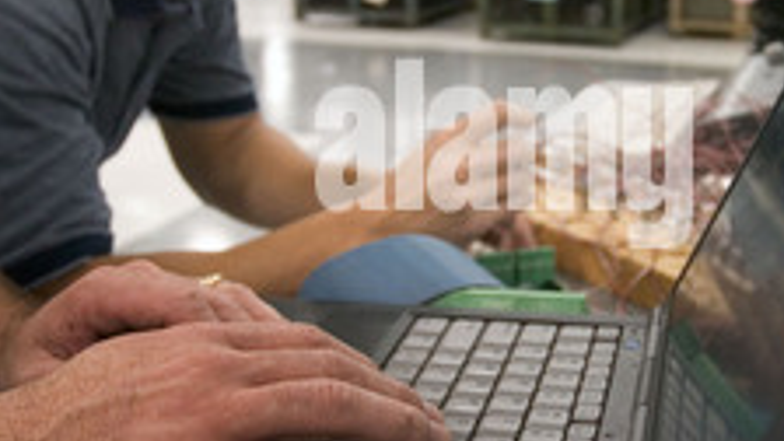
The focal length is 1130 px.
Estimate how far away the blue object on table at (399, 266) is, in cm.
99.0
